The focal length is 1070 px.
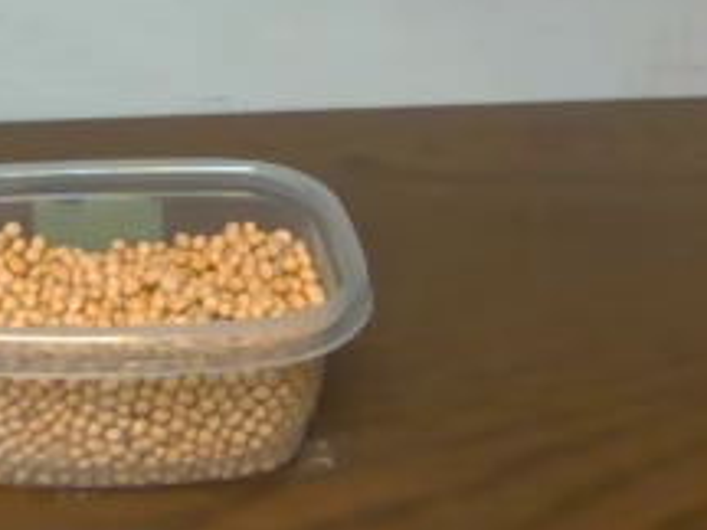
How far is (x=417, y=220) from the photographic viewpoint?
528mm

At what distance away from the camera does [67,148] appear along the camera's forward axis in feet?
1.853

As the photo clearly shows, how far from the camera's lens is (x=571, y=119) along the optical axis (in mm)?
655

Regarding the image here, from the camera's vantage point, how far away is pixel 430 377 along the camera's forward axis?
1.363 feet

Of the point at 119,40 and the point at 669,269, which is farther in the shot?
the point at 119,40

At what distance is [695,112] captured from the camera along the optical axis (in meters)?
0.673

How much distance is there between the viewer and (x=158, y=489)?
345mm

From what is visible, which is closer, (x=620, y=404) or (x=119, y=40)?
(x=620, y=404)

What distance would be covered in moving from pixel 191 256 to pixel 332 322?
8.2 centimetres

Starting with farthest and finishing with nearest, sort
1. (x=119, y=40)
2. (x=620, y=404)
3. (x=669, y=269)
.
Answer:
1. (x=119, y=40)
2. (x=669, y=269)
3. (x=620, y=404)

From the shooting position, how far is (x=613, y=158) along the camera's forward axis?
0.608 m

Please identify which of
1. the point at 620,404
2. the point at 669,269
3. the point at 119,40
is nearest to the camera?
the point at 620,404

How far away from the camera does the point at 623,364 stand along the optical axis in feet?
1.436

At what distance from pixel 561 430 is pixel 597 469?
0.023 m

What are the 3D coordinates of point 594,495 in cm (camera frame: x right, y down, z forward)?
(7.7, 7.6, 36.7)

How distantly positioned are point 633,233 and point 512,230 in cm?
5.7

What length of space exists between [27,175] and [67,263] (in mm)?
36

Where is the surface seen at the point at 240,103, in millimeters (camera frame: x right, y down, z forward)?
(-68, -95, 621)

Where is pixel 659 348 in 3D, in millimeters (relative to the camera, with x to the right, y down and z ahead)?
(118, 33, 450)

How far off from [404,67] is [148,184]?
28.6cm

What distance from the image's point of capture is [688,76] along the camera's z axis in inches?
27.45

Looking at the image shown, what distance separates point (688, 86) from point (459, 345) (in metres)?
0.340
